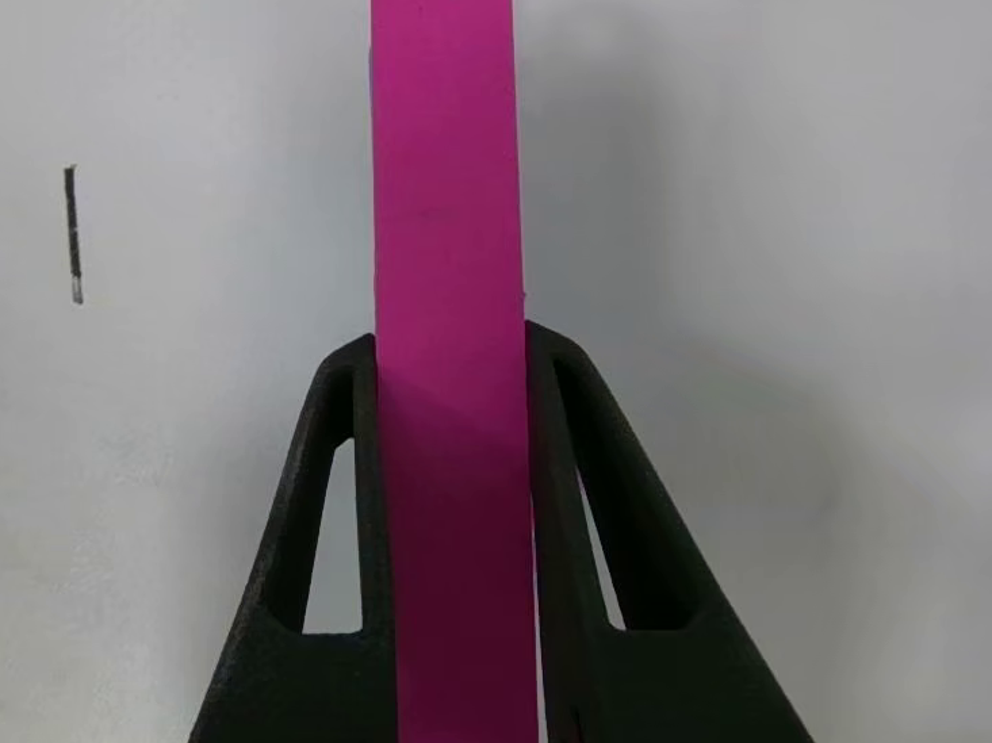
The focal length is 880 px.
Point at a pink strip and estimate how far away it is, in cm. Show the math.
Pixel: (443, 238)
Endpoints: (375, 348), (525, 341)
Apparent size = √((525 − 375)² + (348 − 341)²) = 150 px
Real size ≈ 2.1 cm
Distance from the camera = focal length × real size ÷ apparent size = 880 × 2.1 ÷ 150 = 12.3 cm
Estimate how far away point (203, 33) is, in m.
0.16
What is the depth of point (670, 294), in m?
0.15
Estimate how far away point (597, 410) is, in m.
0.11
